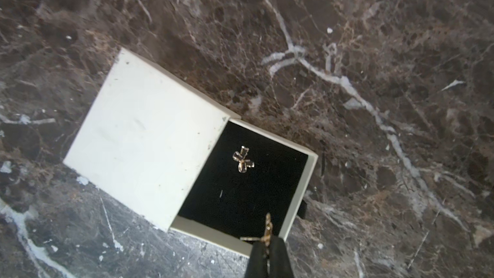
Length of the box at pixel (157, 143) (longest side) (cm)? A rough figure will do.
15 centimeters
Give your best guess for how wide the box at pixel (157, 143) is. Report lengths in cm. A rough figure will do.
8 centimeters
